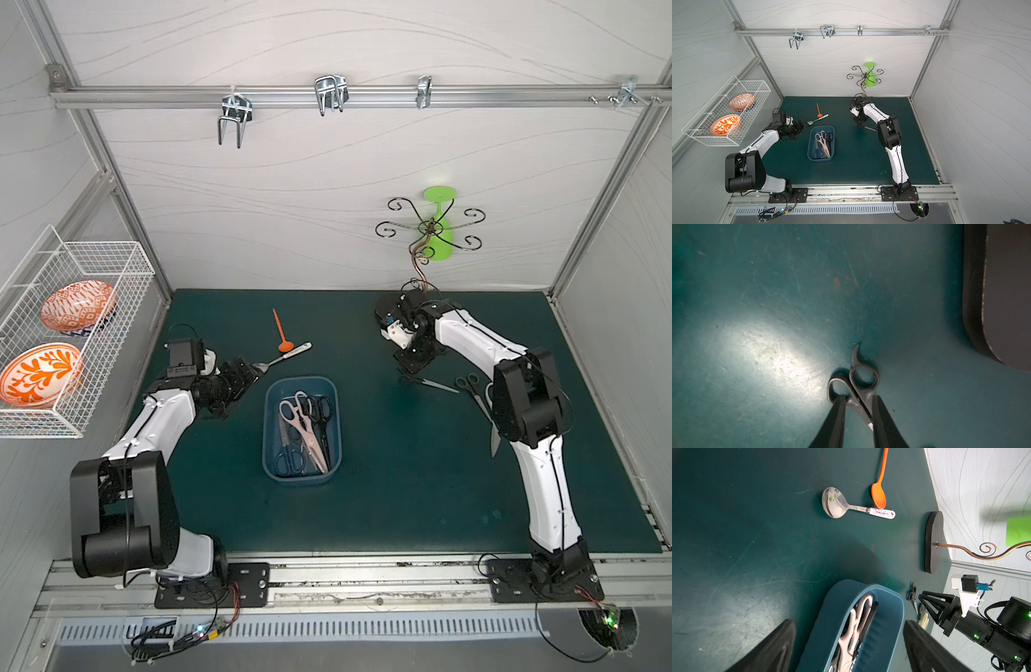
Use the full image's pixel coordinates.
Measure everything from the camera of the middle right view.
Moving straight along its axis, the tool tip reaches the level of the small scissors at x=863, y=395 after 2.3 centimeters.
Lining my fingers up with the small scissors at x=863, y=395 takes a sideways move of 1.0 centimeters to the right.
